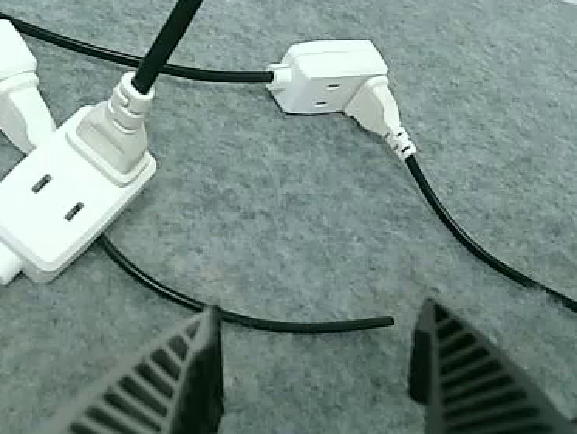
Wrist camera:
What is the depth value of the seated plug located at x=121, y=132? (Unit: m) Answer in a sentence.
Measured from the camera, the seated plug located at x=121, y=132 is 0.193 m away.
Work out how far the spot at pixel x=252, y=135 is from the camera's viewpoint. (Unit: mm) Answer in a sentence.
The spot at pixel x=252, y=135 lies at roughly 294 mm from the camera.
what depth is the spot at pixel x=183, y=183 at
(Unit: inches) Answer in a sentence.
The estimated depth of the spot at pixel x=183, y=183 from the camera is 10.2 in.
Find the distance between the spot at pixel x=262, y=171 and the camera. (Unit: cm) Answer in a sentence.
The spot at pixel x=262, y=171 is at a depth of 28.2 cm.
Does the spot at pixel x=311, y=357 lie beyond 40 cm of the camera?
No
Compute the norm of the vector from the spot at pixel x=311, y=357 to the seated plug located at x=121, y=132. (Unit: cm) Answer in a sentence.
The direct distance between the spot at pixel x=311, y=357 and the seated plug located at x=121, y=132 works out to 9.7 cm.
